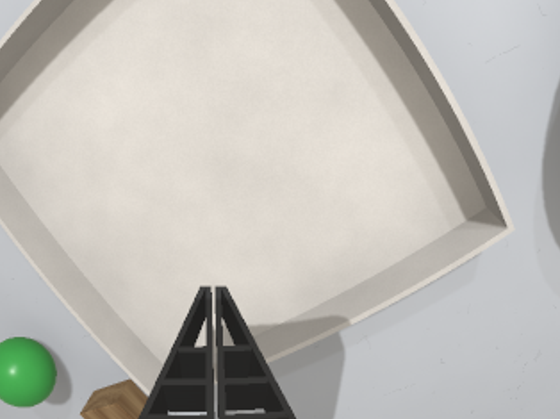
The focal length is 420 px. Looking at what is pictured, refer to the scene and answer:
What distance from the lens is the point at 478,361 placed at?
18.0 cm

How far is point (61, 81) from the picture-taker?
0.140m

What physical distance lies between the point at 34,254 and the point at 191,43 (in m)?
0.107

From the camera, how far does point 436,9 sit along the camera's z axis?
128mm

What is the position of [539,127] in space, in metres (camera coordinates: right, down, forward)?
(0.103, -0.030, 0.140)

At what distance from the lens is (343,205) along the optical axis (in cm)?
15.3

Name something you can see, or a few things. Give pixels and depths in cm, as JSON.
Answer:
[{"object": "block", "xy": [118, 414], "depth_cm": 18.2}, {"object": "ball", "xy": [22, 371], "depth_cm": 16.5}, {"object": "tray", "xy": [223, 123], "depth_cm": 14.4}]

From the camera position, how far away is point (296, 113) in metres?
0.142

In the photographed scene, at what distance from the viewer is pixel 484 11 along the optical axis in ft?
0.416

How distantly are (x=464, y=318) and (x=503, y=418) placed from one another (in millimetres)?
87

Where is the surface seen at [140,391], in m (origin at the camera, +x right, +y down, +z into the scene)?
(-0.072, 0.099, 0.198)

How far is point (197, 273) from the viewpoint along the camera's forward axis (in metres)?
0.167

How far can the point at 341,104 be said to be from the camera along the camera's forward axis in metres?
0.140
